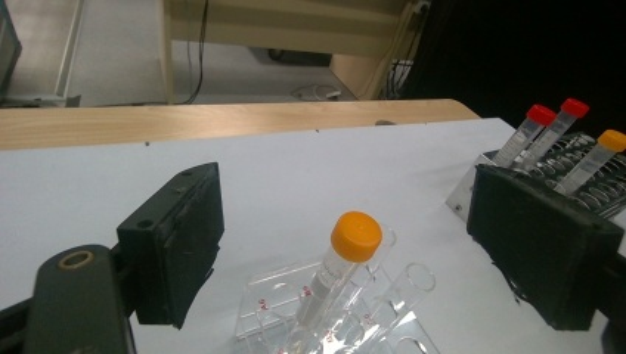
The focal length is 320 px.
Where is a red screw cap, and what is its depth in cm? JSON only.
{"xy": [572, 106], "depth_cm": 32.2}
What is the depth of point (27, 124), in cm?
33.0
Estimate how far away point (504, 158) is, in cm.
31.5
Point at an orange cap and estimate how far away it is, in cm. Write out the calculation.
Position in the image: (358, 232)
Opposite edges: (344, 257), (368, 216)
Apparent size = √((368 − 344)² + (257 − 216)²) = 48 px
Physical size ≈ 2.1 cm
Distance = focal length × physical size / apparent size = 320 × 2.1 / 48 = 14.0 cm
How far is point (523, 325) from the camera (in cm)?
26.8
